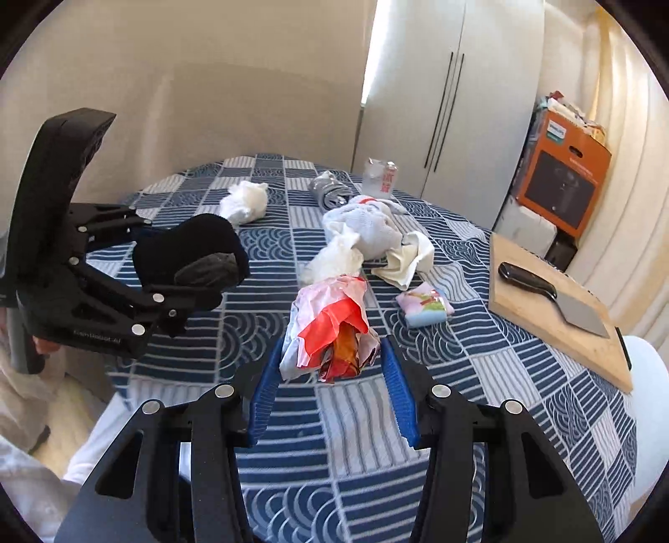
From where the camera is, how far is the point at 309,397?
171 millimetres

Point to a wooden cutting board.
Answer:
[556, 309]

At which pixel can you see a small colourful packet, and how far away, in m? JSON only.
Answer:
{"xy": [425, 309], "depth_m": 0.221}

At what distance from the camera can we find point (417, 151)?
4.412ft

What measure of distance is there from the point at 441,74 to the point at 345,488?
1682 mm

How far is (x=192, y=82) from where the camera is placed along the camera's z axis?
0.373 metres

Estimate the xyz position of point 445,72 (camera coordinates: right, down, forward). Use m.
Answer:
(0.665, -1.159, 0.985)

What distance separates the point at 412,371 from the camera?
8.9cm

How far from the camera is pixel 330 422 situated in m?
0.155

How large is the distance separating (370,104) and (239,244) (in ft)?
5.164

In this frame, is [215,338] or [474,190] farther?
[474,190]

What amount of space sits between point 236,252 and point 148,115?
1.501 ft

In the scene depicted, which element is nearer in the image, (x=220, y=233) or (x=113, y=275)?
(x=220, y=233)

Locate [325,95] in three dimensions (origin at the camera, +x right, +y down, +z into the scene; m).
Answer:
(-0.010, -0.663, 0.762)

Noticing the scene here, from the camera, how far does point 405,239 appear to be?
0.302 m

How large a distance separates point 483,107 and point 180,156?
1476 millimetres

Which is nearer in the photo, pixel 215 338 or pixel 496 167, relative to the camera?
pixel 215 338

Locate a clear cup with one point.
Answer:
[380,178]

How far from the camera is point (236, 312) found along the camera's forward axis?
0.221 meters

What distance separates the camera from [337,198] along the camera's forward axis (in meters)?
0.388
